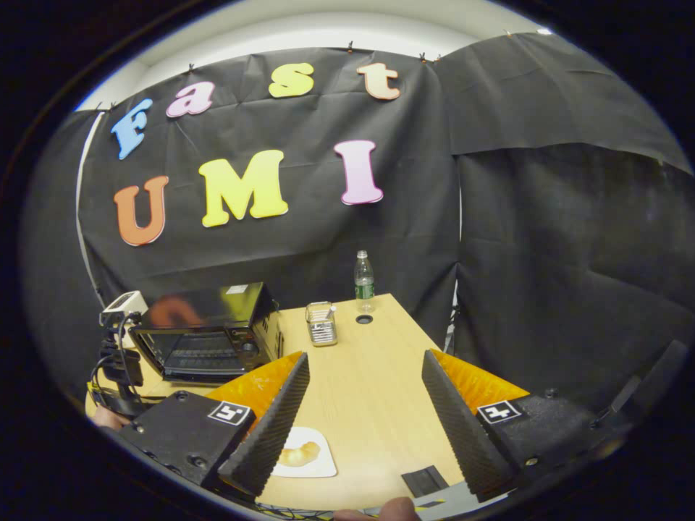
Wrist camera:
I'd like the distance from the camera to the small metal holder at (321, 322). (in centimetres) 59.1
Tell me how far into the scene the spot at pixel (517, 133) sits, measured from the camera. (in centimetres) 54.7
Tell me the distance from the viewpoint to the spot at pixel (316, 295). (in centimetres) 95.1
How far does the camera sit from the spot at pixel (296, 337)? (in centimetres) 62.1
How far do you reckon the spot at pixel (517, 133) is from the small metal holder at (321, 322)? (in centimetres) 99.8
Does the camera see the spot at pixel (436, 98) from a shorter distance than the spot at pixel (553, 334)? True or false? False.
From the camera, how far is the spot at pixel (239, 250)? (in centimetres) 85.3
